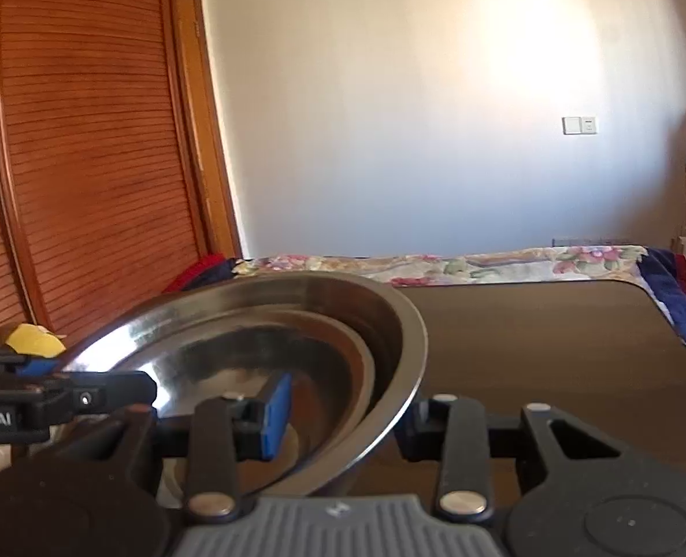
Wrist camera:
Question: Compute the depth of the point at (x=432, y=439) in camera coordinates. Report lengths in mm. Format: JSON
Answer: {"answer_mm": 91}

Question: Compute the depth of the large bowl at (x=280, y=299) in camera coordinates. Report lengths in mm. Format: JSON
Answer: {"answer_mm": 189}

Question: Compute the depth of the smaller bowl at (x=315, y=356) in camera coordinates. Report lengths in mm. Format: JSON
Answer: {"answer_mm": 167}

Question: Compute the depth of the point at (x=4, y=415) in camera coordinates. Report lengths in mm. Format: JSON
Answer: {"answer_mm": 108}

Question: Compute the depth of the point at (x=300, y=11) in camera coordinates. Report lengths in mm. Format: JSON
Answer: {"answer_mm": 1918}

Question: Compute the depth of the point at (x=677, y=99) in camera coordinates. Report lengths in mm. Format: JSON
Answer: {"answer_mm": 1399}

